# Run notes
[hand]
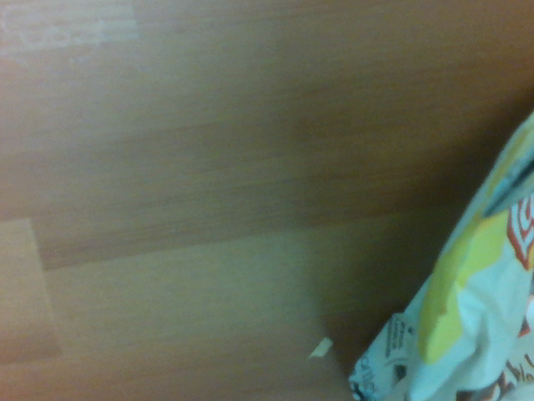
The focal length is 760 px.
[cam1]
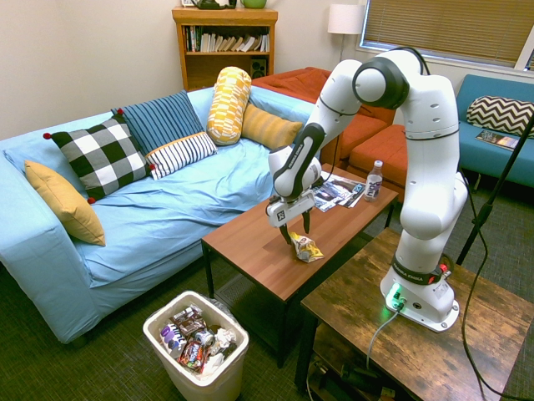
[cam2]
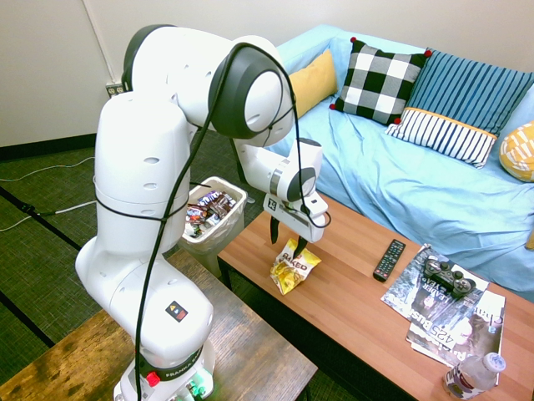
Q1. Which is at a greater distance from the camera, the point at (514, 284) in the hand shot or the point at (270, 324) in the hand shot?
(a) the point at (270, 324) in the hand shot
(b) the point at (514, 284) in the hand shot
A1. (a) the point at (270, 324) in the hand shot

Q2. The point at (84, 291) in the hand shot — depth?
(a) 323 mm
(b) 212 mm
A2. (b) 212 mm

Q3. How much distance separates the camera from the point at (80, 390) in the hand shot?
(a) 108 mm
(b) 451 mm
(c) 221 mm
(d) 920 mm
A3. (c) 221 mm

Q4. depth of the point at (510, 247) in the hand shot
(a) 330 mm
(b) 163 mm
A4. (b) 163 mm

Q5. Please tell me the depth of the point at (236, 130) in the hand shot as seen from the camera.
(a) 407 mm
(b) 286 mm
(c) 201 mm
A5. (c) 201 mm

